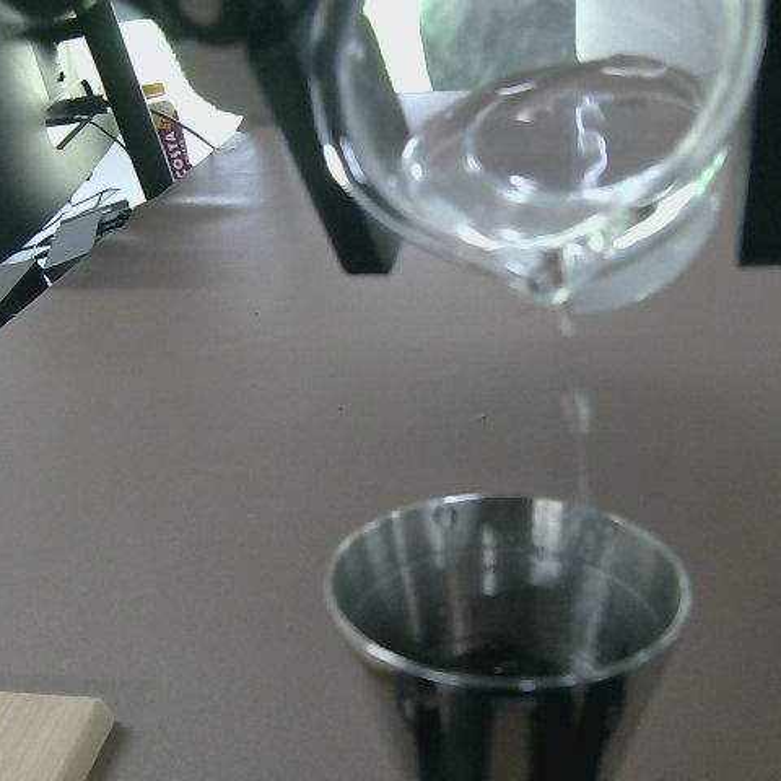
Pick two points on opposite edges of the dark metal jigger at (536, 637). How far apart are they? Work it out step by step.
Actual span ≈ 3.9 cm
Endpoints: (347, 637), (677, 637)
Span in pixels = 677 - 347 = 330 px
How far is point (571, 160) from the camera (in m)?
0.100
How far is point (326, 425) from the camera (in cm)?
48.0
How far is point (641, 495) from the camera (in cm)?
39.3
